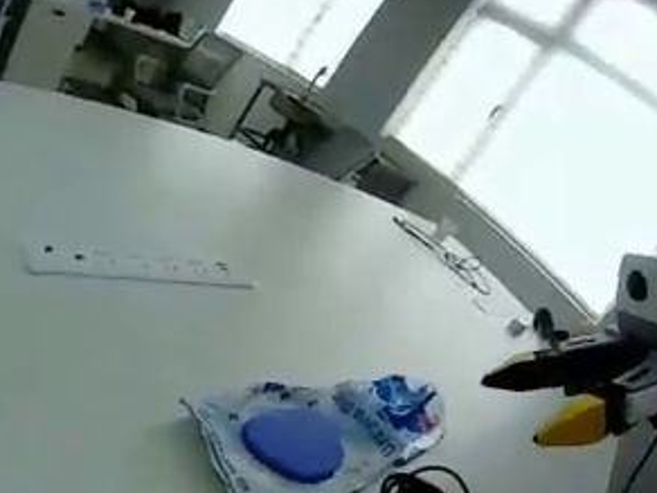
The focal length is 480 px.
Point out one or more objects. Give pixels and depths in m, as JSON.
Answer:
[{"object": "small blue wrapper", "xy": [394, 406], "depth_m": 0.491}, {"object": "white power strip", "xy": [138, 266], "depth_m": 0.483}]

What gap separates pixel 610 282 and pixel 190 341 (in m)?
2.347

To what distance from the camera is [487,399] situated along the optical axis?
2.526 ft

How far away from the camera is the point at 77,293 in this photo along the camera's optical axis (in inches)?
15.30

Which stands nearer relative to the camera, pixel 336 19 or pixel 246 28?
pixel 336 19

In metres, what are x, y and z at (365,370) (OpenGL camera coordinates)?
(0.049, -0.156, -0.586)

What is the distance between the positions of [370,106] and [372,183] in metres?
0.749

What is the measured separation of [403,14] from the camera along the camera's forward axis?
10.018 feet

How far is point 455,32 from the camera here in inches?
111.06

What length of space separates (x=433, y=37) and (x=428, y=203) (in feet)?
3.800

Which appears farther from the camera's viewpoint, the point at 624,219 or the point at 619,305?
the point at 624,219

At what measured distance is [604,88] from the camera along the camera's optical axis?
89.12 inches

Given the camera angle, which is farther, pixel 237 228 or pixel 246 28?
pixel 246 28

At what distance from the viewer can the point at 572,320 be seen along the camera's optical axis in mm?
2189

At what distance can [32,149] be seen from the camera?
1.865ft

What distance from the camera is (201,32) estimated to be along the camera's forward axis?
321.9cm

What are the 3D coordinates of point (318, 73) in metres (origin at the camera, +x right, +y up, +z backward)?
(-0.049, 1.301, -3.376)

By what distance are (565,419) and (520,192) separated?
8.196ft
